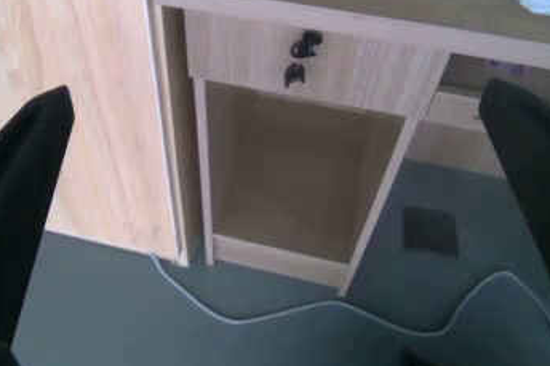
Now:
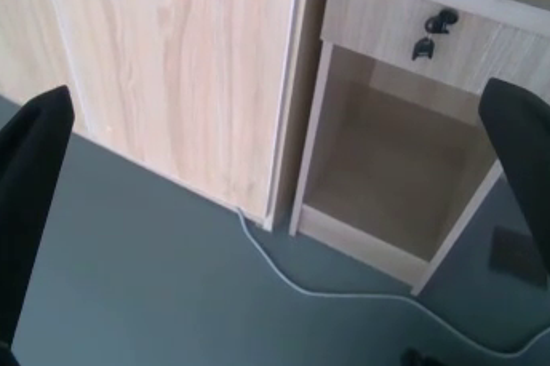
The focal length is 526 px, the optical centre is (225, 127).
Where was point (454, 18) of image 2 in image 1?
[318, 39]
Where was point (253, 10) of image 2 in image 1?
[110, 59]
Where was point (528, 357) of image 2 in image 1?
[455, 330]
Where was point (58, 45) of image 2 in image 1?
out of view
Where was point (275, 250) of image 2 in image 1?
[196, 286]
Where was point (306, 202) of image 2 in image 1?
[216, 232]
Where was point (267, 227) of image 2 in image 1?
[184, 263]
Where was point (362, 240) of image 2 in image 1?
[279, 256]
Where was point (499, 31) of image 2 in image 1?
[364, 44]
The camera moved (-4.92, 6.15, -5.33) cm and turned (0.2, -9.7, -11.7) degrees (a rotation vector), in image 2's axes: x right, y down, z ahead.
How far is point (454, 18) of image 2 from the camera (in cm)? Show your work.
In image 1: (318, 39)
Lens distortion: small
Corrected for the turn = (318, 39) rotated by (-0.2, 9.7, 11.7) degrees = (430, 68)
Shift in y = 68 - 18 = 50 px
Pixels from centre = 68 - 127 = -59 px
Depth = (focal length · move down - pixels from centre · move ahead) / shift = (526 · 6.15 - (-59) · (-5.33)) / 50 = (3234.9 - 314.47) / 50 = 2920.43 / 50 = 58.4 cm
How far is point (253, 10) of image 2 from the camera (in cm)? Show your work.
In image 1: (110, 59)
Lens distortion: small
Corrected for the turn = (110, 59) rotated by (-0.2, 9.7, 11.7) degrees = (216, 50)
Shift in y = 50 - 10 = 40 px
Pixels from centre = 50 - 127 = -77 px
Depth = (focal length · move down - pixels from centre · move ahead) / shift = (526 · 6.15 - (-77) · (-5.33)) / 40 = (3234.9 - 410.41) / 40 = 2824.49 / 40 = 70.6 cm
